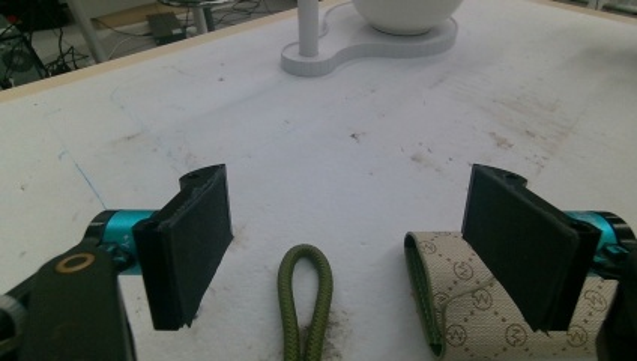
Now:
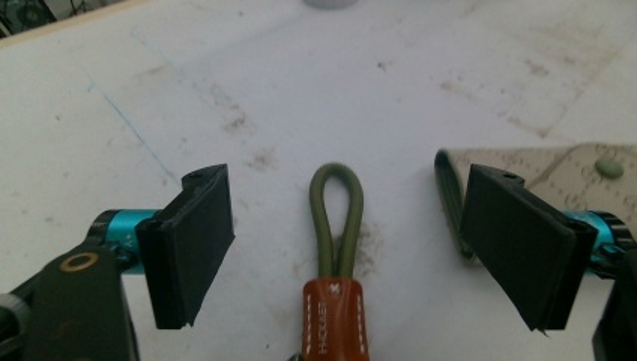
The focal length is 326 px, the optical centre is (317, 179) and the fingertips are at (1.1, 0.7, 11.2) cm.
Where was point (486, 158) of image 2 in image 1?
[451, 244]
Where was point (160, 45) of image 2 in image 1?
[138, 111]
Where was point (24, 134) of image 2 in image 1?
out of view
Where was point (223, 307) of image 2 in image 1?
out of view
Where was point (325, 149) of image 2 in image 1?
[296, 227]
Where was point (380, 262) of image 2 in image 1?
[349, 355]
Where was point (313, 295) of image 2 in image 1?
out of view
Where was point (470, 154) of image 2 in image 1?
[437, 239]
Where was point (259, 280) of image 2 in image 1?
out of view
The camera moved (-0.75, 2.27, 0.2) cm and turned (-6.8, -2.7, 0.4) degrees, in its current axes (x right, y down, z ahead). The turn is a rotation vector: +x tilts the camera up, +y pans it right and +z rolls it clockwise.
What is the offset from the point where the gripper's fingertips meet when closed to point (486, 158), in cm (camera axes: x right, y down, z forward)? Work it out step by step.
Match in image 1: (451, 244)
Lens distortion: small
Without the rotation = (451, 244) rotated by (6.8, 2.7, -0.4) degrees = (467, 204)
Shift in y = 204 - 158 = 46 px
Pixels from centre = 204 - 179 = 25 px
Depth = (focal length * move down - pixels from centre * move ahead) / shift = (326 * 2.27 - 25 * 0.2) / 46 = (740.02 - 5) / 46 = 735.02 / 46 = 16.0 cm
Right of the camera = (x - centre x) * depth / focal length = (486 - 317) * 16.0 / 326 = 8.3 cm
Down from the camera = (y - centre y) * depth / focal length = (158 - 179) * 16.0 / 326 = -1.0 cm
Offset = (right, down, depth) - fingertips = (8.3, -1.0, 16.0) - (1.1, 0.7, 11.2) = (7.2, -1.7, 4.8) cm
Would closing now pinch that exact spot? no
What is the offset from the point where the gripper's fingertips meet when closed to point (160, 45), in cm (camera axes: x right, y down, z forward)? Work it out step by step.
Match in image 1: (138, 111)
Lens distortion: small
Without the rotation = (138, 111) rotated by (6.8, 2.7, -0.4) degrees = (152, 73)
Shift in y = 73 - 45 = 28 px
Pixels from centre = 73 - 179 = -106 px
Depth = (focal length * move down - pixels from centre * move ahead) / shift = (326 * 2.27 - (-106) * 0.2) / 28 = (740.02 - (-21.2)) / 28 = 761.22 / 28 = 27.2 cm
Right of the camera = (x - centre x) * depth / focal length = (160 - 317) * 27.2 / 326 = -13.1 cm
Down from the camera = (y - centre y) * depth / focal length = (45 - 179) * 27.2 / 326 = -11.2 cm
Offset = (right, down, depth) - fingertips = (-13.1, -11.2, 27.2) - (1.1, 0.7, 11.2) = (-14.2, -11.9, 16.0) cm
Would closing now pinch that exact spot? no
